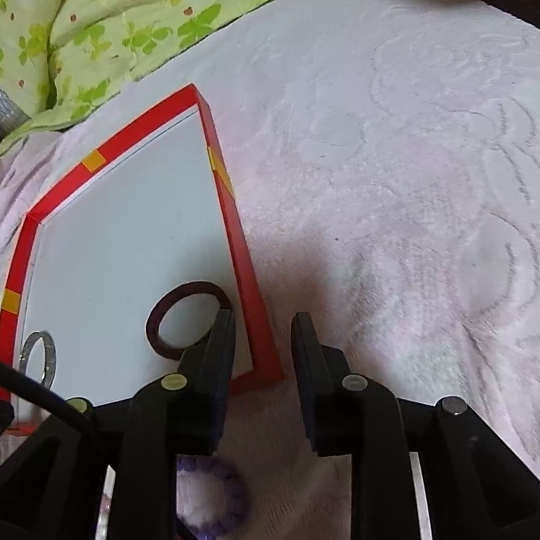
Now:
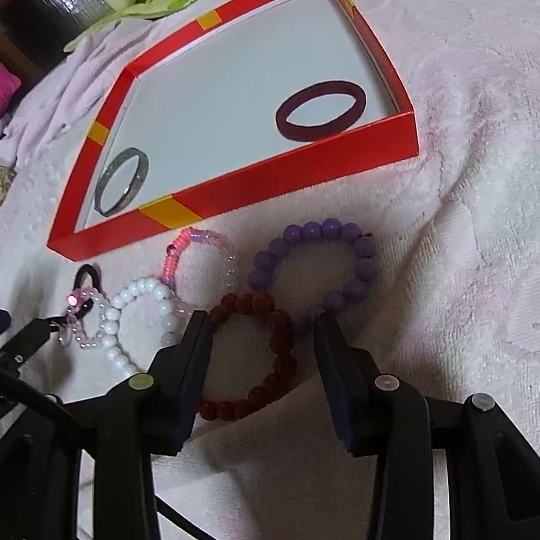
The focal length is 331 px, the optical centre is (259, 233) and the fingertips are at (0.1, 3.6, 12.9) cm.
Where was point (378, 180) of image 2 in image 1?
[244, 412]
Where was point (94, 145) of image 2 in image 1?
[9, 316]
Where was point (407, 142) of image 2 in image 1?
[268, 368]
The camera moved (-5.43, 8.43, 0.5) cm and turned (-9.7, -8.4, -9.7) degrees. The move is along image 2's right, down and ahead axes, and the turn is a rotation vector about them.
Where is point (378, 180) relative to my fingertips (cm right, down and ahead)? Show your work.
Match in image 1: (244, 412)
Lens distortion: too large to triangulate
Depth by eye: about 15.0 cm
Right of the camera: about 5.7 cm
Down from the camera: about -2.6 cm
Offset = (right, down, depth) - fingertips = (5.7, -2.6, 15.0) - (0.1, 3.6, 12.9) = (5.6, -6.2, 2.1) cm
Is that point where the fingertips would close? no
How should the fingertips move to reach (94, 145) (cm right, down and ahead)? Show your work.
Match in image 1: (9, 316)
Lens distortion: too large to triangulate
Depth by eye: about 29.5 cm
Right of the camera: about -16.7 cm
Down from the camera: about -8.9 cm
Offset = (right, down, depth) - fingertips = (-16.7, -8.9, 29.5) - (0.1, 3.6, 12.9) = (-16.8, -12.5, 16.6) cm
Is that point where the fingertips would close? no
